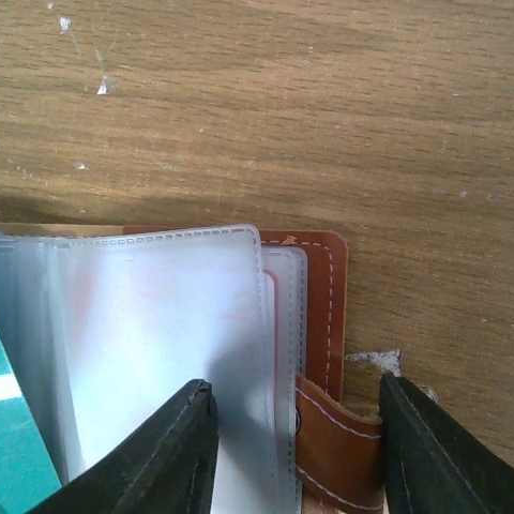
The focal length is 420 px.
pre-approach fingertip alignment for the teal credit card at column 3, row 471 (centimeters; use signs: + is left and down): +6.7, +1.3
claw tip to the strap at column 336, row 441 distance (centimeters): 1.4
